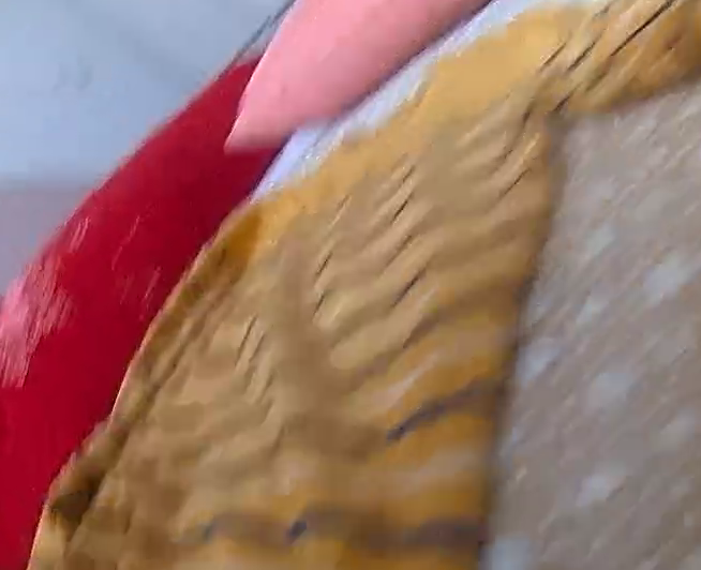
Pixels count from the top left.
Does the surface at <610, 466> appear closer to the camera than the sweater at <327, 404> in this picture? Answer yes or no. Yes
Check: the surface at <10, 208> nearer than 300 cm to camera? Answer yes or no. Yes
Compute the depth of the surface at <598, 318> in camera coordinates. Tell me briefly. 23.0 cm, roughly.
Check: the surface at <652, 565> nearer than 7.8 cm to camera? Answer yes or no. No
Quick one: depth of the surface at <113, 92>? Tell me briefly. It's roughly 230.8 cm from the lens.
